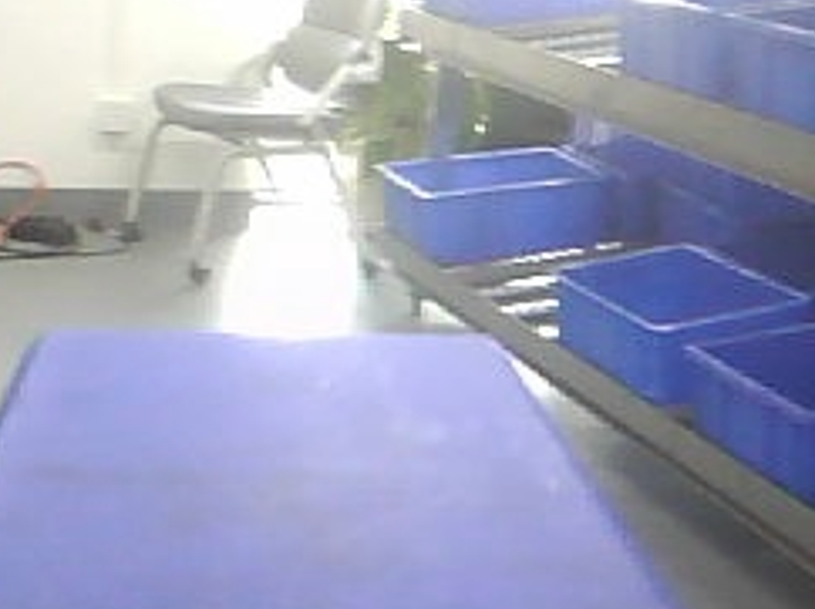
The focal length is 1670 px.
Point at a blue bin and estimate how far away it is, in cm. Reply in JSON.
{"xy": [617, 294], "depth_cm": 309.5}
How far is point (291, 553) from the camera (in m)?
0.09
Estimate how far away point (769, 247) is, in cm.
321.9
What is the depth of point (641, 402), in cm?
282.1
